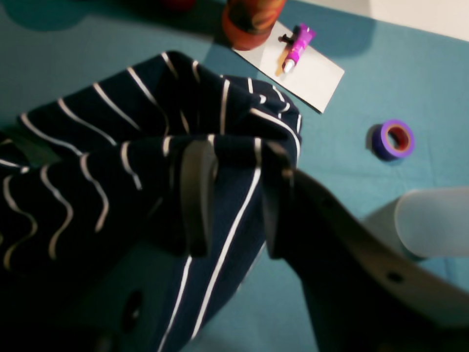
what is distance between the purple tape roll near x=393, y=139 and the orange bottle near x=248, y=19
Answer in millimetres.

236 mm.

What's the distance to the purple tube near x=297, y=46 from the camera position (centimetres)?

34.0 cm.

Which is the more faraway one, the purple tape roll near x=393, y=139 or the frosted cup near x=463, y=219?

The purple tape roll.

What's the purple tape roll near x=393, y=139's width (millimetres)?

58 mm.

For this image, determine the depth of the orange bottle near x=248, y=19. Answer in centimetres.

28.5 cm.

